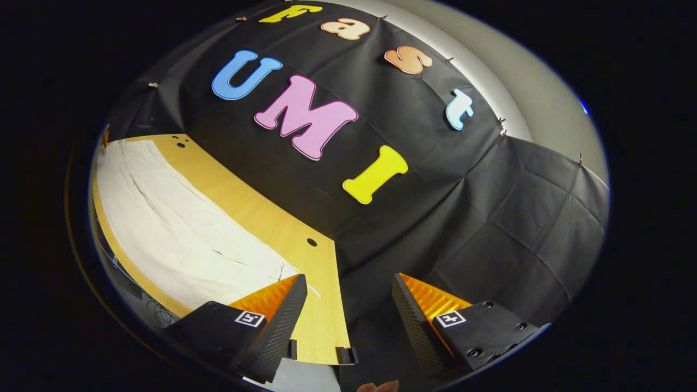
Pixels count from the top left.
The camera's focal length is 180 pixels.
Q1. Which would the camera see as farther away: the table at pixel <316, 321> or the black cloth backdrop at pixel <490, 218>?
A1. black cloth backdrop

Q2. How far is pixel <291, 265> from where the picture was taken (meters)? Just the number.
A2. 0.488

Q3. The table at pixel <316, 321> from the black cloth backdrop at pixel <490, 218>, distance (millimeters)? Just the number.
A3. 922

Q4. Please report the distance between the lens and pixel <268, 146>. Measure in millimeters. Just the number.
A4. 680

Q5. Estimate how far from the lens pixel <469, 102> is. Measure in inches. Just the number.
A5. 26.6

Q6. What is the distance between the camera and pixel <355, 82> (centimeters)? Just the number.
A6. 60.5

